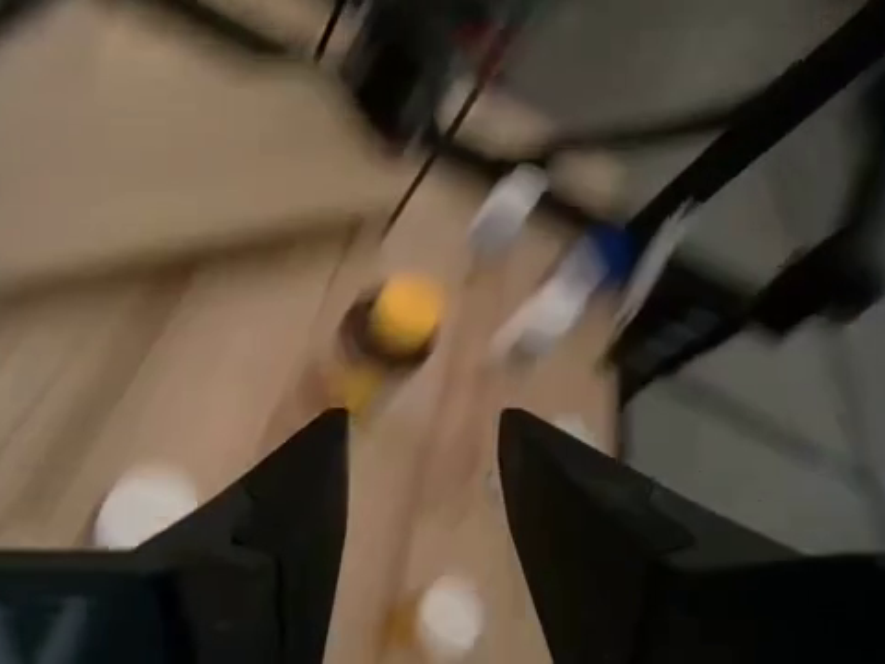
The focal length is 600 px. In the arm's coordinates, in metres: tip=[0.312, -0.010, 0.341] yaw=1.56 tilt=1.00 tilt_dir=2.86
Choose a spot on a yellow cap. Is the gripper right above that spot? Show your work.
Yellow cap: pixel (406, 314)
Spot straight below the gripper: (186, 654)
Error right in the image ≈ 0.099 m
Error up in the image ≈ 0.203 m
Image right, in the arm's axes = (cos(yaw), sin(yaw)) = (cos(1.56), sin(1.56)) = (0.011, 1.000)
Image up, in the arm's axes = (-sin(yaw), cos(yaw)) = (-1.000, 0.011)
Move = error right * image right + error up * image up = 0.099 * (0.011, 1.000) + 0.203 * (-1.000, 0.011) = (-0.202, 0.101) m
Goal = tip + move = (0.312, -0.010) + (-0.202, 0.101) = (0.110, 0.091) m
Length of the move = sqrt((-0.202)^2 + 0.101^2) = 0.226 m
Lined up (within 0.02 m)? 0.226 >= 0.02, so no
